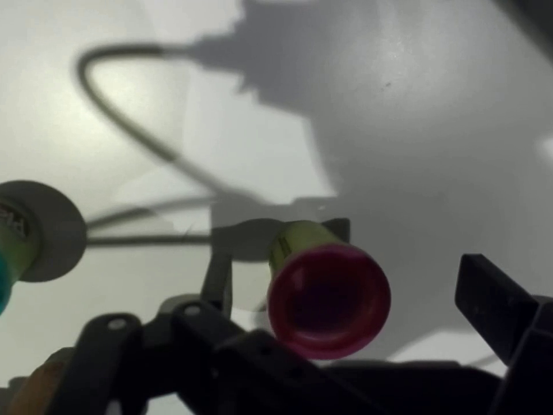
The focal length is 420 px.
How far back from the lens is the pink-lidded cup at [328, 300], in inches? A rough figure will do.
7
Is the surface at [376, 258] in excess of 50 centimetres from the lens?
No.
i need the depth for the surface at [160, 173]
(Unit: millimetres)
203
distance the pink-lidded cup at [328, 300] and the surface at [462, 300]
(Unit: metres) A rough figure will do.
0.05
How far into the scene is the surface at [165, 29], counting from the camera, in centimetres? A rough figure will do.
19
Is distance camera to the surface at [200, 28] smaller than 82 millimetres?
No.
